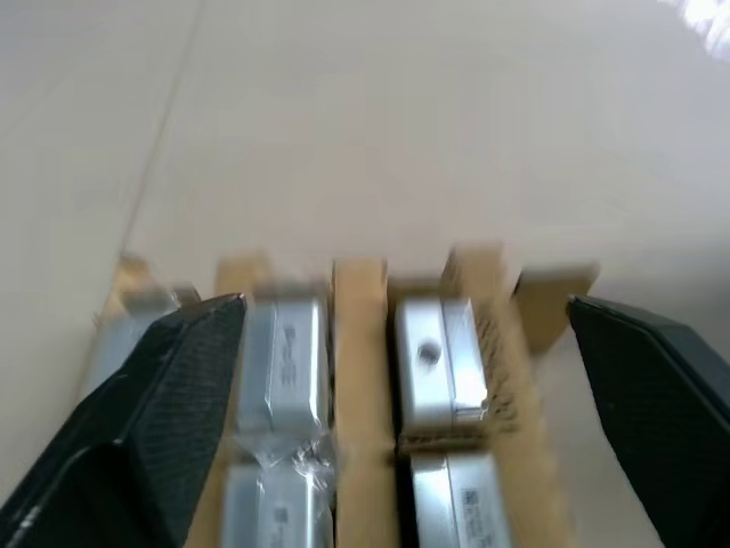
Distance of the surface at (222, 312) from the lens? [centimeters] 8.7cm
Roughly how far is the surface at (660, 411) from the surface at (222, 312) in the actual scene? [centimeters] 7.6cm
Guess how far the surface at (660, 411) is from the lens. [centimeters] 6.8cm
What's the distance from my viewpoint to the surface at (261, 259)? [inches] 6.8in
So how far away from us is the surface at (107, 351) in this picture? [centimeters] 14.6cm
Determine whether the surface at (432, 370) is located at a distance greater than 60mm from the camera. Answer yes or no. Yes
